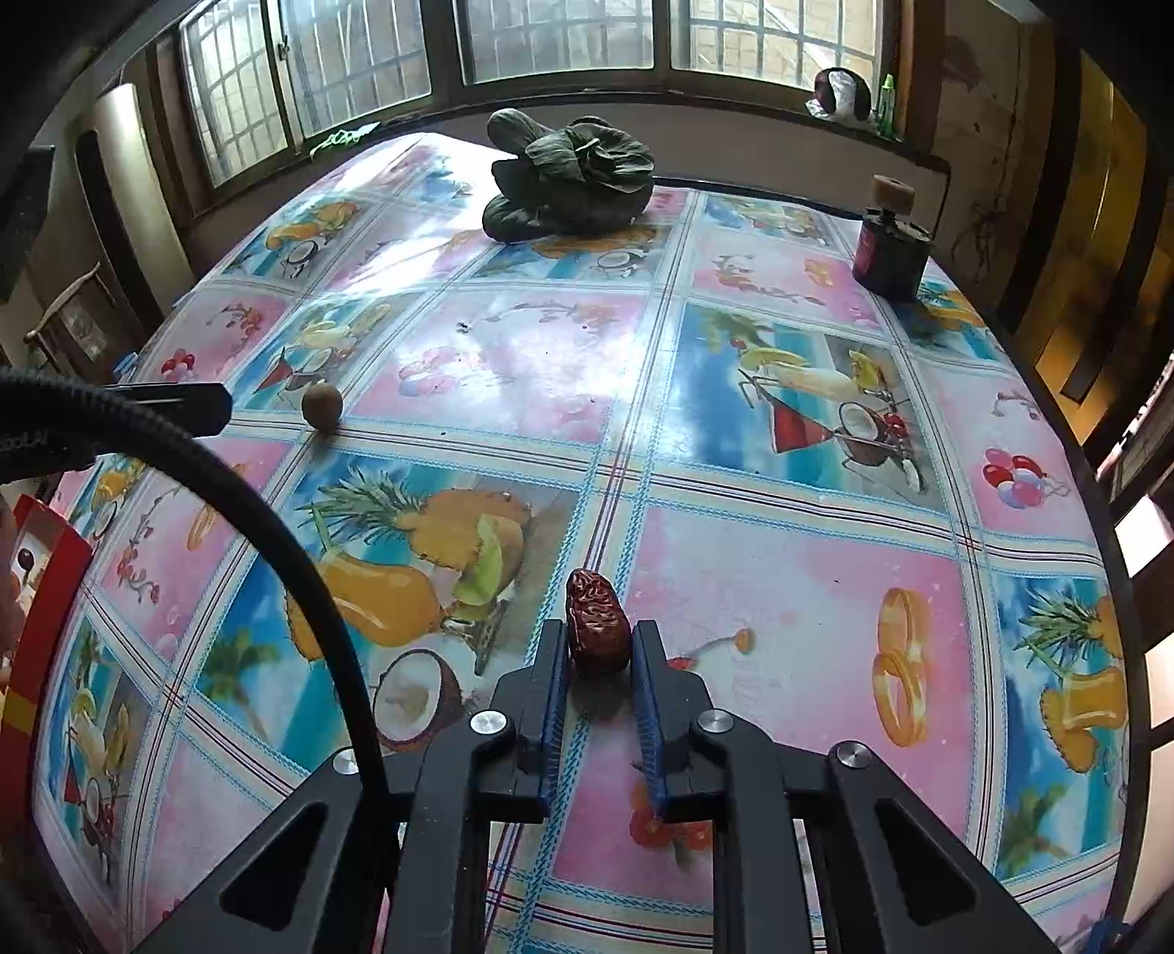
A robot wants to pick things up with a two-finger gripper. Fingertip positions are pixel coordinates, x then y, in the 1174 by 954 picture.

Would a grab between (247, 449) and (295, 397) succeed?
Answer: No

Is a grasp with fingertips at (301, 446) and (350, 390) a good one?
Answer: Yes

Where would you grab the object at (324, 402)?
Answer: [[293, 426], [371, 409]]

